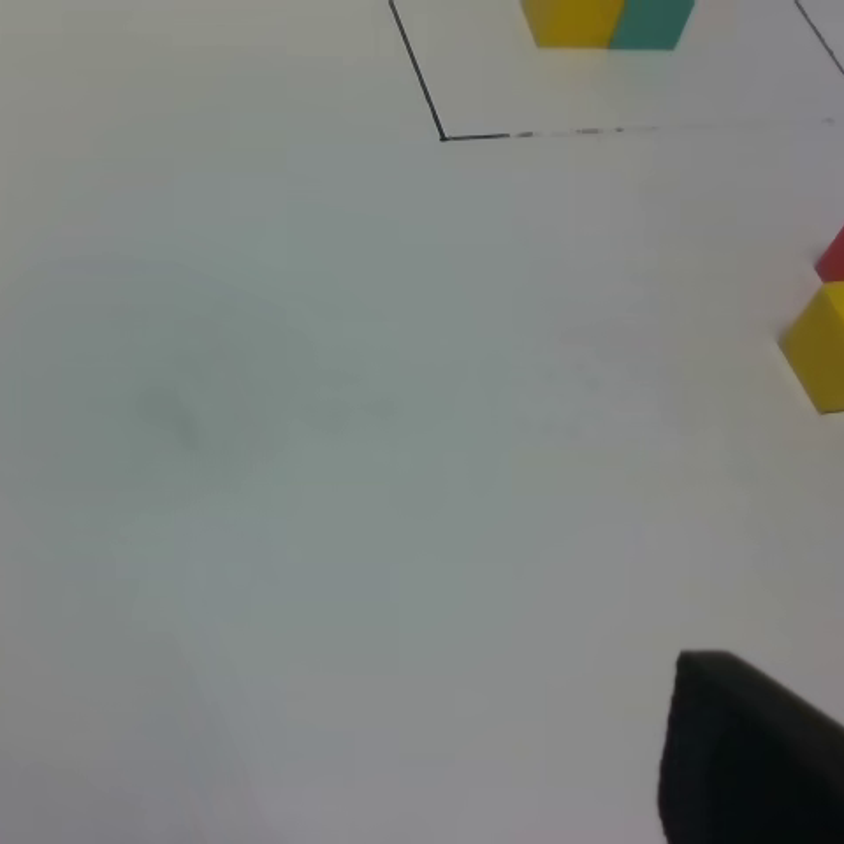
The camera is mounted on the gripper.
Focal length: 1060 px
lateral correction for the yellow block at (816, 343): Right.
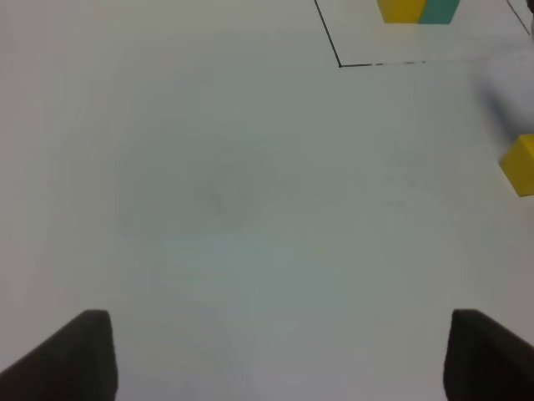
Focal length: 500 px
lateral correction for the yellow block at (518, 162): Right.
